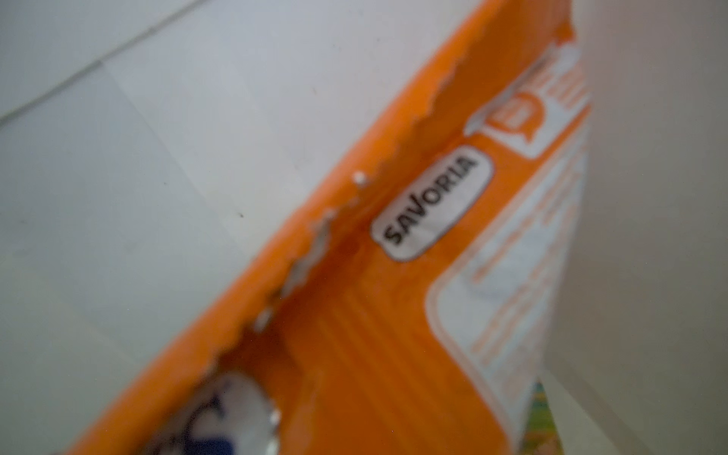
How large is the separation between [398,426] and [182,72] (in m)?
0.102

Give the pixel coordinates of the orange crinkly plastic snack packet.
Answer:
(393, 334)

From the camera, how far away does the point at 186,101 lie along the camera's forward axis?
2.99 inches

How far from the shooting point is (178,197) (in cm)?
8.6

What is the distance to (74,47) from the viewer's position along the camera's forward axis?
68mm

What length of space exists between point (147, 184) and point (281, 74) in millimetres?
55

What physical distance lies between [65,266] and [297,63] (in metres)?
0.102

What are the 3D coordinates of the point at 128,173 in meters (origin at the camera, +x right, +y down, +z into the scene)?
(-0.074, -0.017, 0.081)

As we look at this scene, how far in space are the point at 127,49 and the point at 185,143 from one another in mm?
25

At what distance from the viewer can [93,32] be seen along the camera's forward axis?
0.068 m

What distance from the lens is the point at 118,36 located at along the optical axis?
0.068 metres

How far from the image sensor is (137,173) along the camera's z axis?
8.1 cm

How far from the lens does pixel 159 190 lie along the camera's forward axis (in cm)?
8.4

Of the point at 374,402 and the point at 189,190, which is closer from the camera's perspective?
the point at 374,402

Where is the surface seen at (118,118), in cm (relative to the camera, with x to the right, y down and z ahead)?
(-7.2, -3.1, 7.5)

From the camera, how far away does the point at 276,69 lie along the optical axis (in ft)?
0.246
